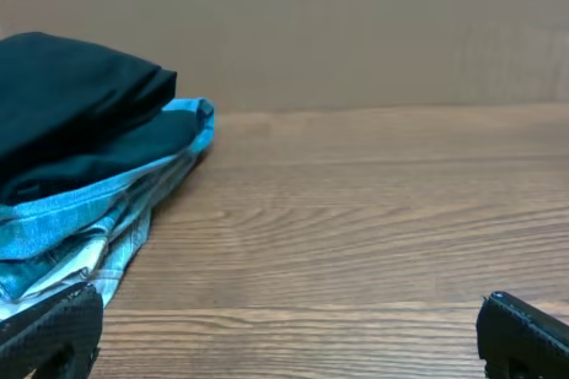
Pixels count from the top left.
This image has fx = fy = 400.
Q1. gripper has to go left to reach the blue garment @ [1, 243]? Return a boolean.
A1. True

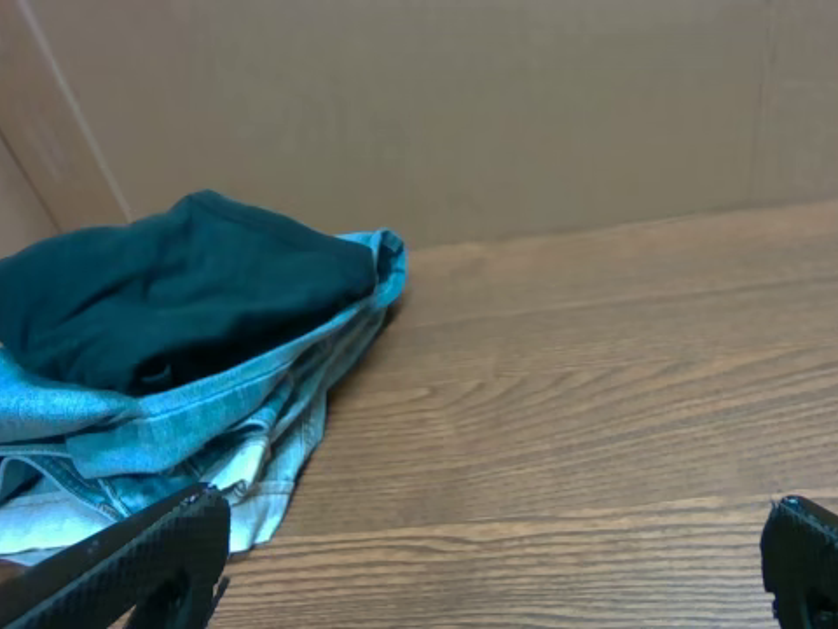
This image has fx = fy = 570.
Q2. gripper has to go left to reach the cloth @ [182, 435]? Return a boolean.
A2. True

